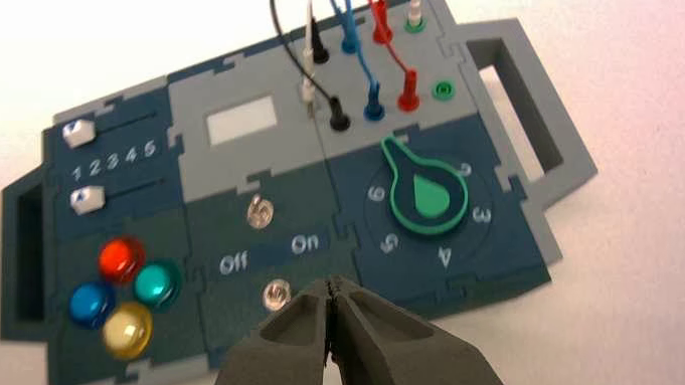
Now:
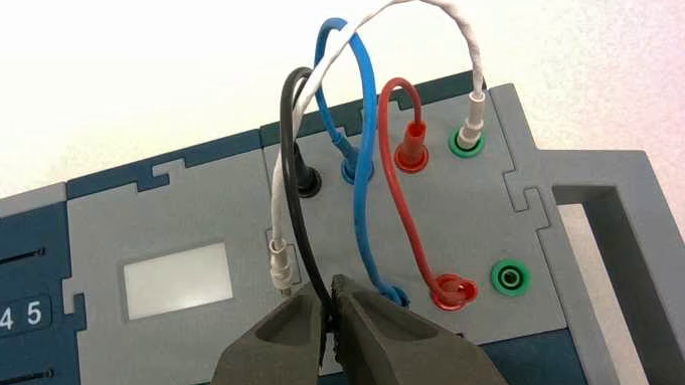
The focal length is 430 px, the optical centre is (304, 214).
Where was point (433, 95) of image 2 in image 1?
[394, 3]
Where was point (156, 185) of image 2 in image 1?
[226, 69]
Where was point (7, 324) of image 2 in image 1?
[131, 157]
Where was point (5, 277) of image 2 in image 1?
[129, 132]
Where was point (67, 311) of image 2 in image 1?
[171, 145]
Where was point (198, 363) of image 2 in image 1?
[258, 161]
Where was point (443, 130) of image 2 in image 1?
[400, 20]
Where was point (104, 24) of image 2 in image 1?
[173, 6]
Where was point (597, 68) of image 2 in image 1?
[511, 6]
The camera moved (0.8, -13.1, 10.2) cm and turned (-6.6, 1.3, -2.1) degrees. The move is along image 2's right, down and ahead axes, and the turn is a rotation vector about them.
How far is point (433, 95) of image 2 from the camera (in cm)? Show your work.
Same point in image 1: (394, 3)
Lens distortion: small
Without the rotation = (394, 3) rotated by (6.6, -1.3, 2.1) degrees = (399, -58)
Disparity in y = -58 - 95 = -153 px
Pixels from centre = -58 - 214 = -272 px
Depth = (focal length × move down - pixels from centre × move ahead) / disparity = (430 × (-13.1) - (-272) × 10.2) / (-153) = (-5633 - (-2774.4)) / (-153) = -2858.6 / (-153) = 18.7 cm
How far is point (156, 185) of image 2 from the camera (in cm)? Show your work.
Same point in image 1: (226, 69)
Lens distortion: small
Without the rotation = (226, 69) rotated by (6.6, -1.3, 2.1) degrees = (218, 7)
Disparity in y = 7 - 185 = -178 px
Pixels from centre = 7 - 214 = -207 px
Depth = (focal length × move down - pixels from centre × move ahead) / disparity = (430 × (-13.1) - (-207) × 10.2) / (-178) = (-5633 - (-2111.4)) / (-178) = -3521.6 / (-178) = 19.8 cm
